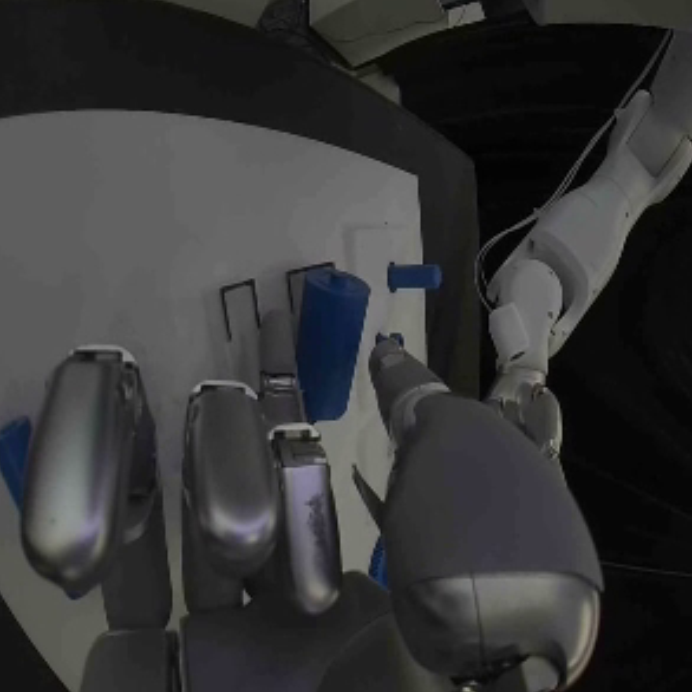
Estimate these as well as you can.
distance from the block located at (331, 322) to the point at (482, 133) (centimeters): 136.3
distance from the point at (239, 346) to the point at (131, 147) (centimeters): 8.7
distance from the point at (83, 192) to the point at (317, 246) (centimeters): 13.5
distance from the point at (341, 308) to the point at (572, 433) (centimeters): 98.1
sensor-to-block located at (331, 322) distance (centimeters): 15.6
